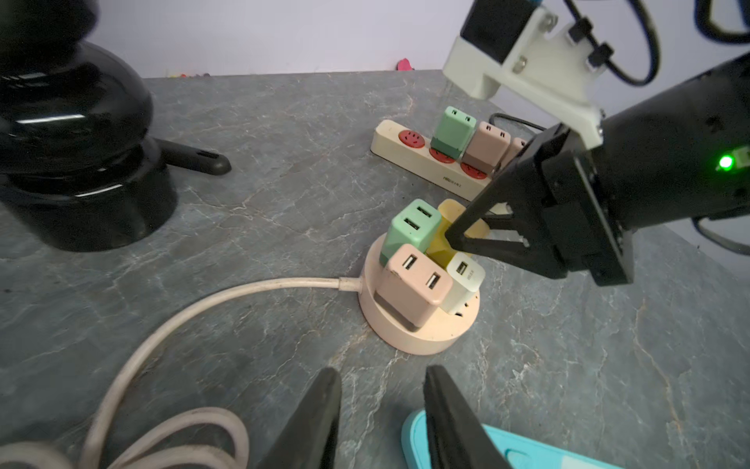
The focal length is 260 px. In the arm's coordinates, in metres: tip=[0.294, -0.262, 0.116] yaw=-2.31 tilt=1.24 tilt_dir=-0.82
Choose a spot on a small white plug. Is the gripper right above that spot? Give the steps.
Small white plug: at (462, 280)
Where the gripper would land: (341, 431)
Gap right in the picture ≈ 0.066 m
Gap up in the picture ≈ 0.071 m
Picture right, in the arm's axes = (cos(yaw), sin(yaw)) = (cos(-2.31), sin(-2.31)) = (-0.674, -0.739)
Picture up, in the arm's axes = (-sin(yaw), cos(yaw)) = (0.739, -0.674)
Move = gap right × picture right + gap up × picture up = 0.066 × (-0.674, -0.739) + 0.071 × (0.739, -0.674) = (0.008, -0.097) m
Target = tip + move = (0.294, -0.262) + (0.008, -0.097) = (0.302, -0.359) m
Distance to move = √(0.008² + (-0.097)²) = 0.097 m
Lined up (within 0.02 m)? 0.097 ≥ 0.02, so no
